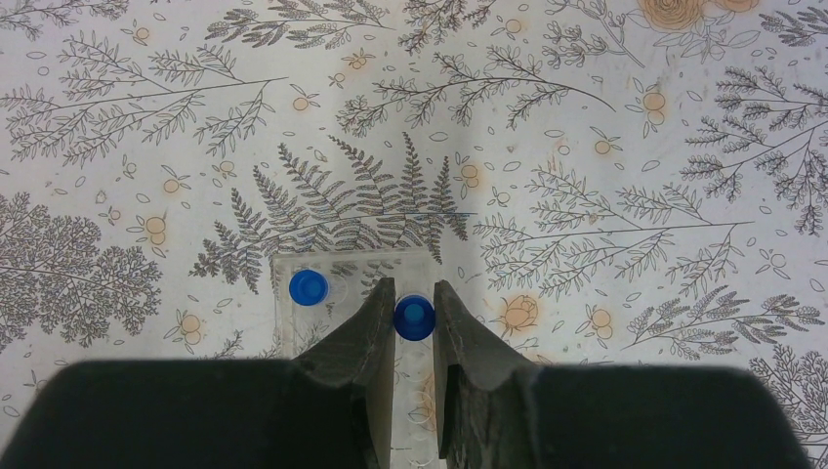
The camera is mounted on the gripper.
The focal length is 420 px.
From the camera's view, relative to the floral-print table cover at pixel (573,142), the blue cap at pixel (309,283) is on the left.
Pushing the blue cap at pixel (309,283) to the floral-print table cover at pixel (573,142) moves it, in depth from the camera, farther
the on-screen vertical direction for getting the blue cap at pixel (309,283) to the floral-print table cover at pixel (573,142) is up
